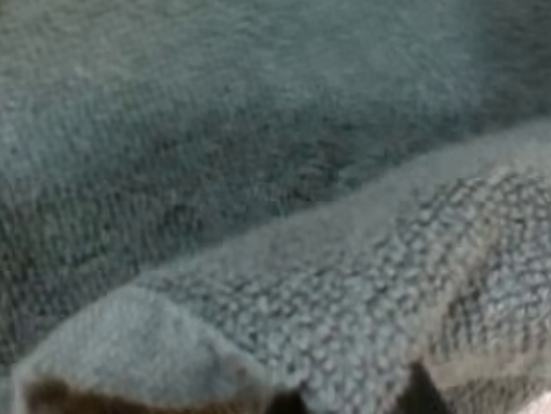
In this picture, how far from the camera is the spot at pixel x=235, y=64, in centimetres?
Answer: 17.9 cm
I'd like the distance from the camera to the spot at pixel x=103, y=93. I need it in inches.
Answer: 6.5 in
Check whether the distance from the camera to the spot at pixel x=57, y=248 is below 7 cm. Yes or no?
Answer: no
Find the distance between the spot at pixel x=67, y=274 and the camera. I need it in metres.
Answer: 0.158 m
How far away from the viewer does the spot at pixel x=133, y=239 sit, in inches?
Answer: 6.4 in
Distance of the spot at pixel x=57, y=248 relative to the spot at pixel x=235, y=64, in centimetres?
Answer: 5.2 cm
